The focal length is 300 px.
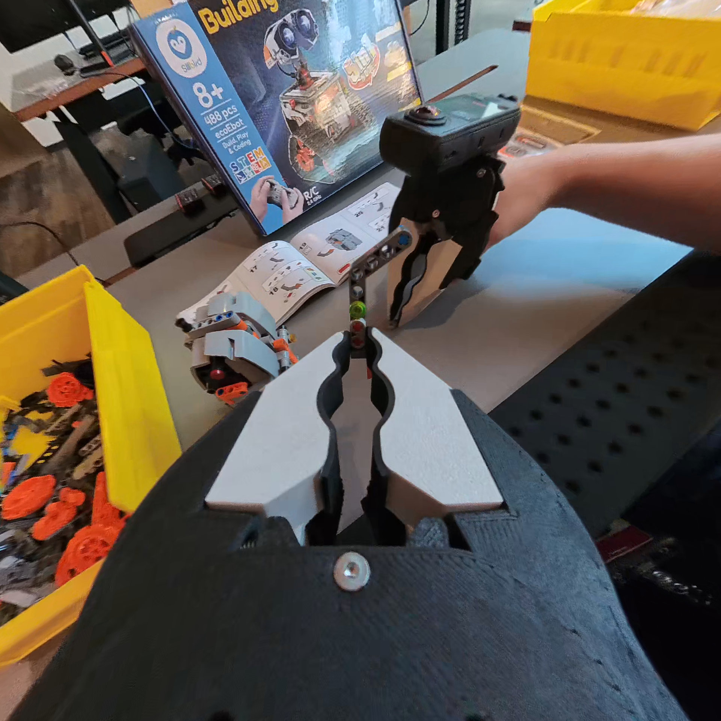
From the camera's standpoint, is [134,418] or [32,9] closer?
[134,418]

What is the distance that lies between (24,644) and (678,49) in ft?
2.738

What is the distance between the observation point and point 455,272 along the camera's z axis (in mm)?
264

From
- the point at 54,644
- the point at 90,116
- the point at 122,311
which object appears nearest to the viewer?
the point at 54,644

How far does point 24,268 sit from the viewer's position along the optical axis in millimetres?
2038

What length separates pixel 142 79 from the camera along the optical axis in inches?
47.65

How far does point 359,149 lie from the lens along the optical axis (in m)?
0.439

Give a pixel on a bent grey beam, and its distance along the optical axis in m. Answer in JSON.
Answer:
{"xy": [358, 283], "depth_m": 0.132}

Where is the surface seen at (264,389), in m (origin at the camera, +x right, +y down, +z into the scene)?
(-0.031, 0.009, 0.097)

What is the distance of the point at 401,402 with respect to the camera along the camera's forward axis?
9.1 centimetres

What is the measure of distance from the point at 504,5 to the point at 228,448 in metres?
4.593

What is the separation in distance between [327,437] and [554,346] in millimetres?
280

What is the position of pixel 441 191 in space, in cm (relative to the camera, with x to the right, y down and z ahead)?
(6.6, -13.8, 24.7)

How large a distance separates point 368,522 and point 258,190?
0.409 metres

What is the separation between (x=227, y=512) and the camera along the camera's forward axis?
6.4 cm

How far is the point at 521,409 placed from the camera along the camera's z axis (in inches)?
9.41

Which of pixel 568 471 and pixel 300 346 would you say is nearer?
pixel 568 471

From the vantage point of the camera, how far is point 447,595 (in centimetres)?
4.7
